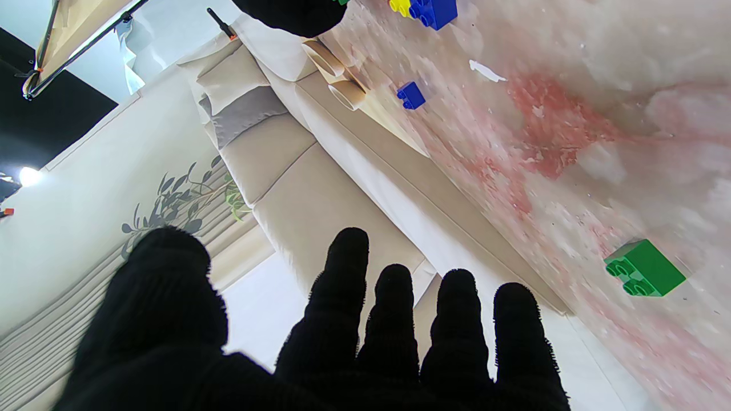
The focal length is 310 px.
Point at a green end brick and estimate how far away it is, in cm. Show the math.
Pixel: (638, 264)
Endpoints: (623, 288), (661, 254)
Size in the image = √((661 − 623)² + (288 − 254)²) = 51 px
Real size ≈ 3.4 cm
Distance = focal length × real size ÷ size in the image = 310 × 3.4 ÷ 51 = 20.7 cm
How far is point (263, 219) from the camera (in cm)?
64.1
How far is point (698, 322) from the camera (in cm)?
21.1
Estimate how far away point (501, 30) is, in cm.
19.4
